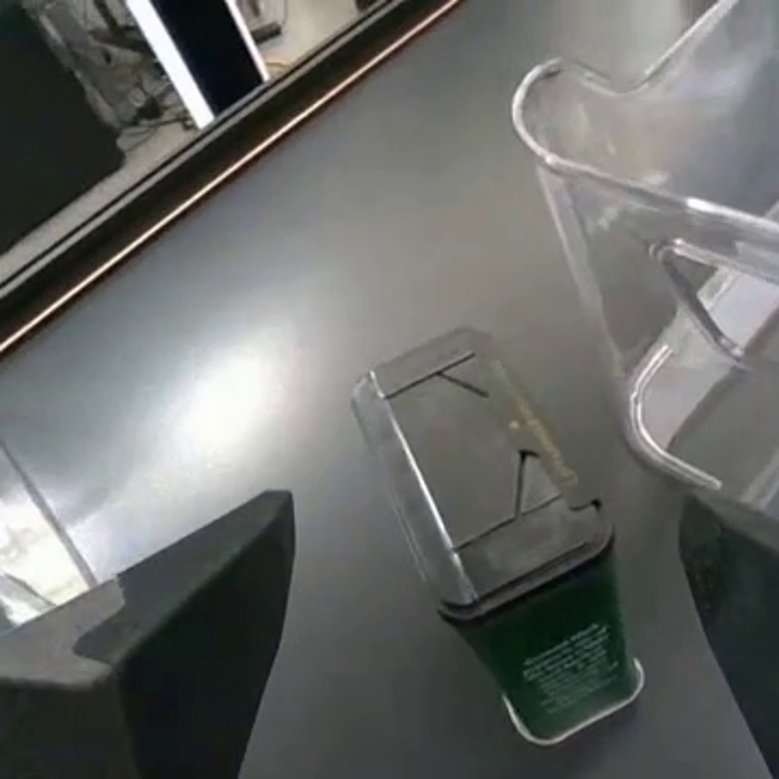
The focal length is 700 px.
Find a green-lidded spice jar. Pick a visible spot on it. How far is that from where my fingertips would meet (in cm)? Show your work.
Where the fingertips would meet: pixel (491, 518), depth: about 11.0 cm
Green-lidded spice jar: pixel (509, 533), depth: about 11.3 cm
Forward = object depth - fingertip depth = 11.3 - 11.0 = 0.3 cm
Right of the fingertips: about 0.3 cm
Down from the fingertips: about 0.3 cm
Straight-line distance = sqrt(forward^2 + right^2 + down^2) = sqrt(0.3^2 + 0.3^2 + 0.3^2) = 0.5 cm
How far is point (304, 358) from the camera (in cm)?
28.0
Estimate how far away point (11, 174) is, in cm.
219.0
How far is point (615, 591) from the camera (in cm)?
12.3
